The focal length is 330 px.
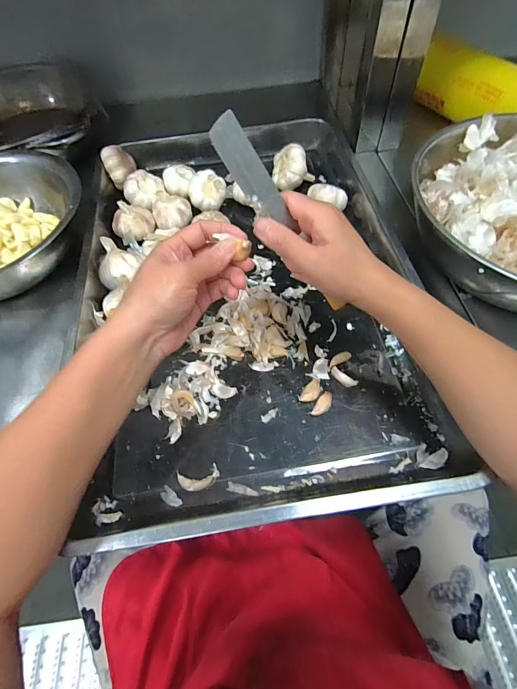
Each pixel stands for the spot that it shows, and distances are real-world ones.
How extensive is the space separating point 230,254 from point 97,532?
271 millimetres

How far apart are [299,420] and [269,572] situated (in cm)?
37.4

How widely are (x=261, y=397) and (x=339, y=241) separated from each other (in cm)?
18.2

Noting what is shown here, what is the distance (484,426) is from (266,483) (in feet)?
0.619

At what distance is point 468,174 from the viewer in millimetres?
415

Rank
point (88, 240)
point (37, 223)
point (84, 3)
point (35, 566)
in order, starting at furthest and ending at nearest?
1. point (84, 3)
2. point (37, 223)
3. point (88, 240)
4. point (35, 566)

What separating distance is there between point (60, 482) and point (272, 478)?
17.7cm

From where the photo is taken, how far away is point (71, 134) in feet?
1.729

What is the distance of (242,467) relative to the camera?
0.322m

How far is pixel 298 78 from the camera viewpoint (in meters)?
0.986

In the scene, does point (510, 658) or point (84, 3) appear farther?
point (84, 3)

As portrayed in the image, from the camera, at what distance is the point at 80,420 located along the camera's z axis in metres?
0.231

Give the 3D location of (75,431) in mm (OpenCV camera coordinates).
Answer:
(-127, 61, 230)

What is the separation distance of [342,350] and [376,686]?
28.6cm

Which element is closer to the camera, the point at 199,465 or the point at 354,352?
the point at 199,465

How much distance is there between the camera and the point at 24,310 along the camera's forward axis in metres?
0.444

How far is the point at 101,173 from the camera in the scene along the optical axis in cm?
51.6

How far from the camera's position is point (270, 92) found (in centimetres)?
89.5

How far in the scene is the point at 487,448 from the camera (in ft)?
0.840

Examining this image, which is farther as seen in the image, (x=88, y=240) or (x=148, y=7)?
(x=148, y=7)

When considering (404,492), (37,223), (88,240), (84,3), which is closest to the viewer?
(404,492)

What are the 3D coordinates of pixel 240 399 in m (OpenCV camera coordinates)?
(-0.020, 0.061, 0.362)

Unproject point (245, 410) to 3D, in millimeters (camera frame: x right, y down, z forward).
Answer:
(-13, 70, 355)
